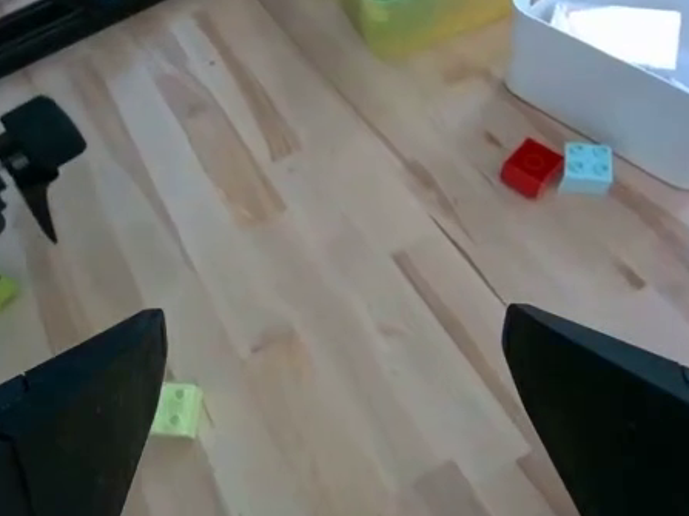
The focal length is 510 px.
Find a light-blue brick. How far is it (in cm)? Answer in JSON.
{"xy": [588, 173], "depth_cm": 35.8}
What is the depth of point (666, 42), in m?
0.373
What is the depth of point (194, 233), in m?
0.408
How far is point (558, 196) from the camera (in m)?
0.375
